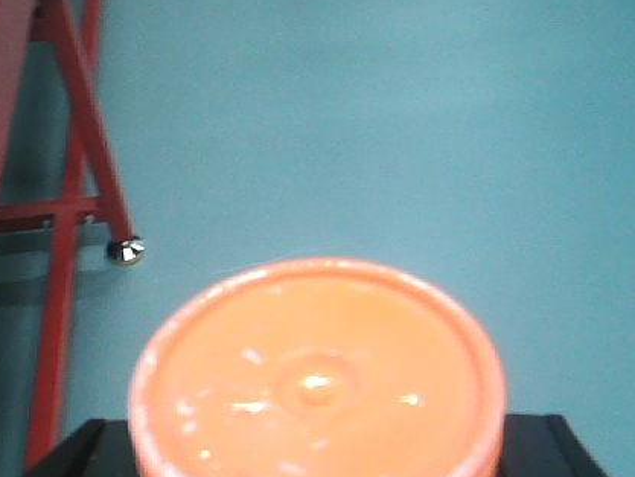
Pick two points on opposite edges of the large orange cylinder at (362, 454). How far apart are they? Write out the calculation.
Physical size ≈ 5.0 cm
Edge pixels: (136, 454), (500, 454)
Apparent size = 500 − 136 = 364 px
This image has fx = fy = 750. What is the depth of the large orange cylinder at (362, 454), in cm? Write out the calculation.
Depth = focal length × physical size ÷ apparent size = 750 × 5.0 ÷ 364 = 10.3 cm
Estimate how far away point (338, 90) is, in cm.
188.2
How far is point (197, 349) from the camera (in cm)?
11.8
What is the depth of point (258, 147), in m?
1.744
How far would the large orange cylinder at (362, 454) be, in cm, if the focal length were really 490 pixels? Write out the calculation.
Depth = focal length × physical size ÷ apparent size = 490 × 5.0 ÷ 364 = 6.7 cm
